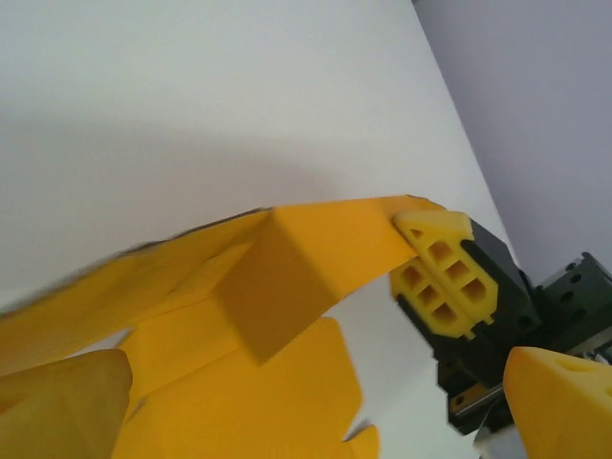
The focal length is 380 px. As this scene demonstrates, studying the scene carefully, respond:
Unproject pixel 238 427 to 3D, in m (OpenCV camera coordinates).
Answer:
(-0.041, 0.126, 0.236)

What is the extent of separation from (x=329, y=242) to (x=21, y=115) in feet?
0.653

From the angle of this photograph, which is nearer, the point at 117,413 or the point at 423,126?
the point at 117,413

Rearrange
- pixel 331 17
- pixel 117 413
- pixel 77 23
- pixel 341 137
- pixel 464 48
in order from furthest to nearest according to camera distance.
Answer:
pixel 464 48
pixel 331 17
pixel 341 137
pixel 77 23
pixel 117 413

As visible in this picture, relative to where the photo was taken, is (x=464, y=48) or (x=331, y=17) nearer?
(x=331, y=17)

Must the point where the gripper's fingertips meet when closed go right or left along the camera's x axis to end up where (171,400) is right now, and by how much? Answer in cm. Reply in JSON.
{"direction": "left", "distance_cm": 7.8}

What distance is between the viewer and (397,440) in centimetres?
32.7

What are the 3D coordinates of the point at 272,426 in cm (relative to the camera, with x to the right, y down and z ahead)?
(-2.1, 13.3, 25.2)

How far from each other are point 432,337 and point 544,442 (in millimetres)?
95

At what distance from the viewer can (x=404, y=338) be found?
0.373 metres

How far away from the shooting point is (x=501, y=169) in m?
0.667

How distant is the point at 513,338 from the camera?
15.5 centimetres

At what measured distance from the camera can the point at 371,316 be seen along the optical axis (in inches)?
13.91

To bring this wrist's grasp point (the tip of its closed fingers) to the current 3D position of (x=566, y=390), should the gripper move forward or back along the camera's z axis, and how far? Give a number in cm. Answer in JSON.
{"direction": "back", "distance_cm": 2.2}

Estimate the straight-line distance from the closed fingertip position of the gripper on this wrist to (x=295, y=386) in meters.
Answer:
0.197

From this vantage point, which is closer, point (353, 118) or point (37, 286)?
point (37, 286)

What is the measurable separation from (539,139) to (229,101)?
0.547m

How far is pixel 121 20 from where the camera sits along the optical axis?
274 mm

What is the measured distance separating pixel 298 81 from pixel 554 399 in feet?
1.226

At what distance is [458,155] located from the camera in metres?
0.612

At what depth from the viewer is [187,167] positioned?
27.6cm

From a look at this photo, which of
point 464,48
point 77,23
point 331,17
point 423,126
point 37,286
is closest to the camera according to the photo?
point 37,286

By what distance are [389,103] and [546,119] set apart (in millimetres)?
298

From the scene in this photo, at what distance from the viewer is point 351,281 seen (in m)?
0.133

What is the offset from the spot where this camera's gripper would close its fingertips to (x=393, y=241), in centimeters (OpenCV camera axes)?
(3.9, -2.9, 7.7)

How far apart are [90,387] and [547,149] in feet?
2.351

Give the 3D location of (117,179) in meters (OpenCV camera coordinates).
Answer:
(-0.119, -0.032, 0.240)
